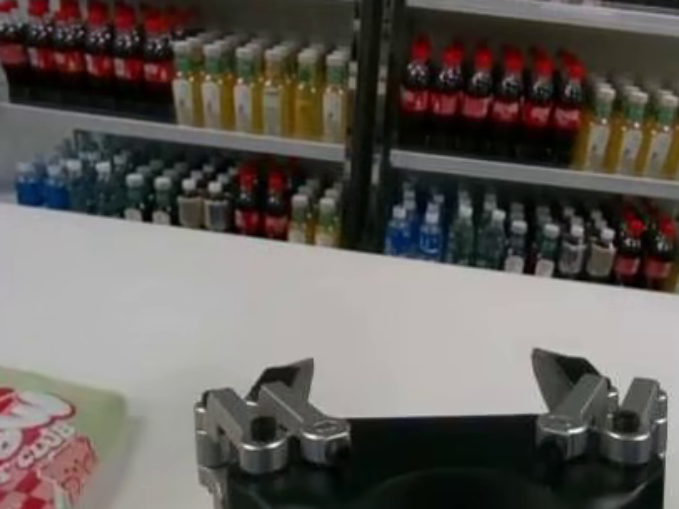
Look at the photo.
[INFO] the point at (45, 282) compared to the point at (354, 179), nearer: the point at (45, 282)
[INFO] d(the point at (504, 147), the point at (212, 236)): 0.8 meters
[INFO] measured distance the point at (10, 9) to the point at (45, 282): 1.2 meters
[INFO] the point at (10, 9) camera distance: 1.4 meters
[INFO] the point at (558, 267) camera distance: 1.3 meters
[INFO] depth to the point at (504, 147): 1.3 meters
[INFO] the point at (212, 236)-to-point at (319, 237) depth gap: 0.8 meters
